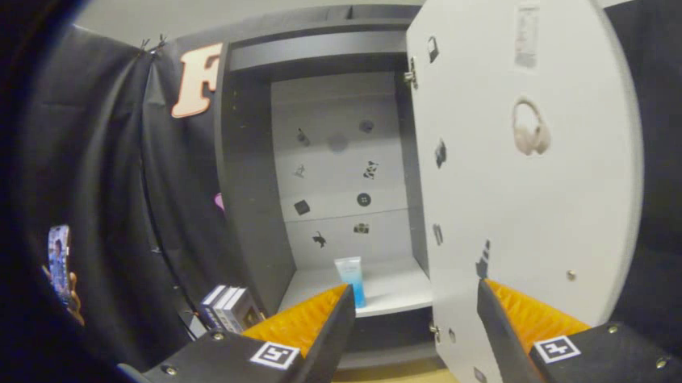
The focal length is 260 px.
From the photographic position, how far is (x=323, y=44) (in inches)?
18.19

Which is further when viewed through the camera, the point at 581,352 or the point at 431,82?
the point at 431,82

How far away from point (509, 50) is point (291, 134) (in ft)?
2.130

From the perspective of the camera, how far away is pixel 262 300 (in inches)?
18.83

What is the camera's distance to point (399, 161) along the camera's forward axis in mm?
731

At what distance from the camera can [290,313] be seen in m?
0.117

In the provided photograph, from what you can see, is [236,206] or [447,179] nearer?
[447,179]

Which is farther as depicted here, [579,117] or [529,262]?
[529,262]

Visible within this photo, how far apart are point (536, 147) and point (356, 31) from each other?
0.457 m

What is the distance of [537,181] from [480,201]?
95 mm

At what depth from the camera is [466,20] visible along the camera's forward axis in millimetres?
202

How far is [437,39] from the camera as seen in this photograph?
284mm

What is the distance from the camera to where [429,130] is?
1.226ft

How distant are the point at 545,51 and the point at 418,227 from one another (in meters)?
0.554

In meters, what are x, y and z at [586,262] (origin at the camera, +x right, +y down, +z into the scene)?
(0.148, 0.056, 0.107)

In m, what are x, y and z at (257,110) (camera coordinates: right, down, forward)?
(-0.224, -0.229, 0.629)

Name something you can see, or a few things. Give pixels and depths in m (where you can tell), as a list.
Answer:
- small blue-and-white tube [350,279]
- grey cabinet [248,206]: 0.534 m
- phone [60,260]

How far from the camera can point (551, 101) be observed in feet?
0.404
